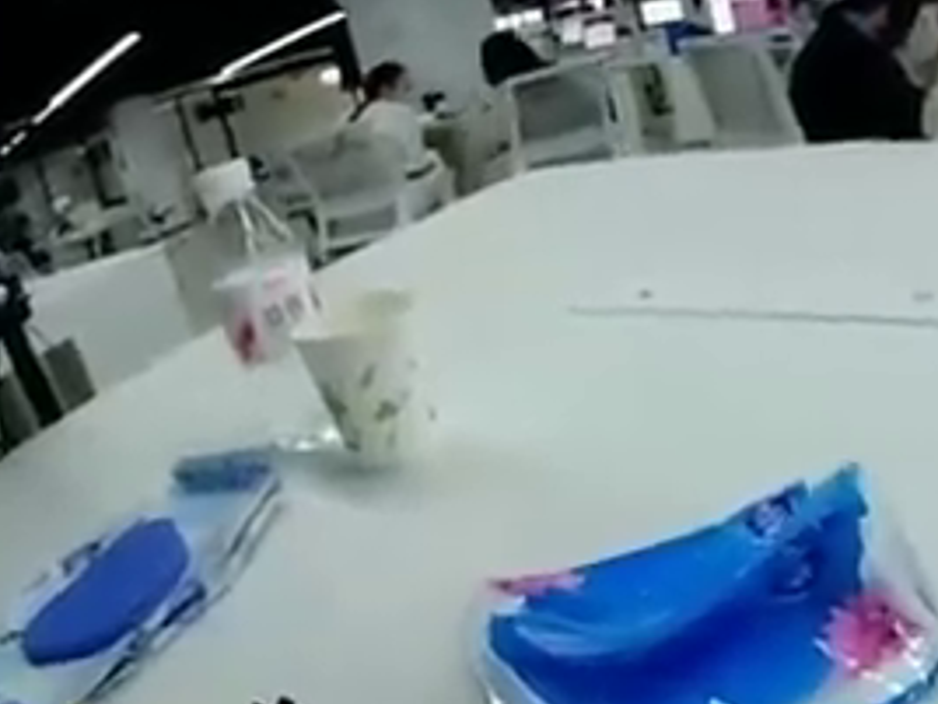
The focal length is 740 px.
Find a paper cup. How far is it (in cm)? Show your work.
Position in the image: (355, 352)
Edge pixels: (327, 402), (415, 359)
Apparent span = √((415 − 327)² + (402 − 359)²) = 98 px
Physical span ≈ 5.0 cm
Depth = focal length × physical span / apparent span = 740 × 5.0 / 98 = 37.8 cm
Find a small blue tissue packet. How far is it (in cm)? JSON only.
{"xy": [666, 670], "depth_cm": 20.4}
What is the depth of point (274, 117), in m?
4.92
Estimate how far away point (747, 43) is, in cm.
178.2
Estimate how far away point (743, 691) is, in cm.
19.7
